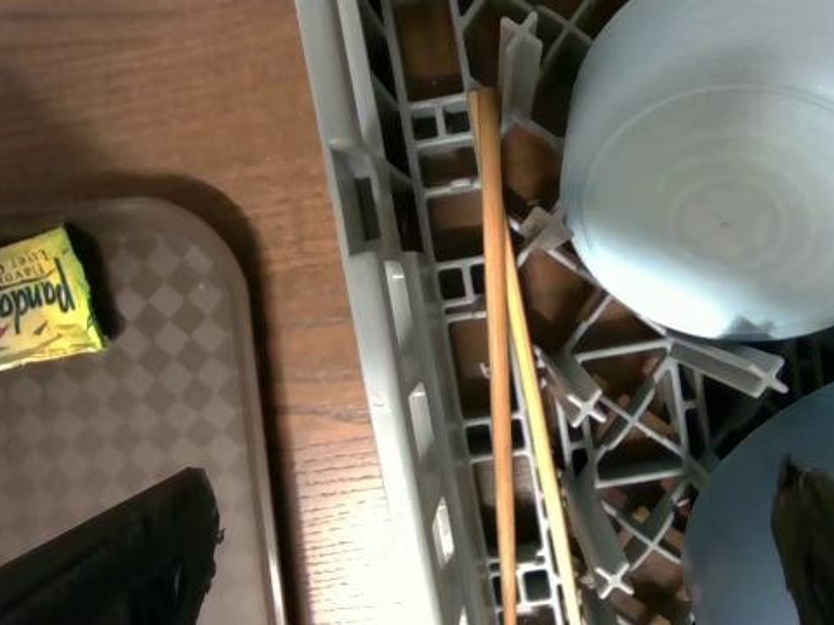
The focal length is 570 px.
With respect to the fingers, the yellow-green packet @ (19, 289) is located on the left.
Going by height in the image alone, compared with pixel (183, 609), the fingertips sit higher.
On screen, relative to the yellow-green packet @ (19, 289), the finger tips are lower.
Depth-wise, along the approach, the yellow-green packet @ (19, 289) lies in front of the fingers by 15 cm.
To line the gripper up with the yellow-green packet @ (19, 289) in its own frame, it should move 20 cm left and 2 cm down.
